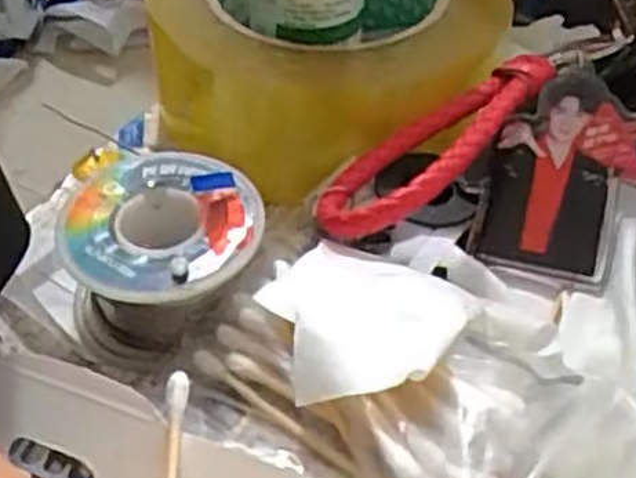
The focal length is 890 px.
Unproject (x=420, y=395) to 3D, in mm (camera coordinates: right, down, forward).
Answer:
(22, 34, 197)

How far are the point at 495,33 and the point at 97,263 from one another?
14.1 centimetres

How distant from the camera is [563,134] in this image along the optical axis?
25.6cm

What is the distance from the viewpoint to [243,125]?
11.67 inches

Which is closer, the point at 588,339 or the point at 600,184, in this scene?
the point at 588,339

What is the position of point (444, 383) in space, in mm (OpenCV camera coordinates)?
(27, 31, 195)

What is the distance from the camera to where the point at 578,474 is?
187 mm

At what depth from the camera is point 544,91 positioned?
26.7cm

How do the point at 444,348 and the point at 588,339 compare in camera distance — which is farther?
the point at 588,339

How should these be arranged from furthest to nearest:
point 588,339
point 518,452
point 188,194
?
point 188,194 > point 588,339 > point 518,452

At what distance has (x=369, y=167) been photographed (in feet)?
0.851

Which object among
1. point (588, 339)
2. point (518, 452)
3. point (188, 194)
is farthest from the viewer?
point (188, 194)

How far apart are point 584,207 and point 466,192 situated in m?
0.033

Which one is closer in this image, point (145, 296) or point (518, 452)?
point (518, 452)

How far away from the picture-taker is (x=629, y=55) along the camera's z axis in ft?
0.889

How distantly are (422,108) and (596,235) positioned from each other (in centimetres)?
6.2

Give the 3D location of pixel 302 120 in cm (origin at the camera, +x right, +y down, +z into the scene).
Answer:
(-0.5, -3.7, 27.9)

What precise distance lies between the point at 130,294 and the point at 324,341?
51mm

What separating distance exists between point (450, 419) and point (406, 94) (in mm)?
108

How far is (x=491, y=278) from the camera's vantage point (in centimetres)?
24.0

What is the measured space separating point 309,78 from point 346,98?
13 mm

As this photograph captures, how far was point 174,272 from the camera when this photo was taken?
0.221 meters

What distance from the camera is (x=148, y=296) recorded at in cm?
22.1
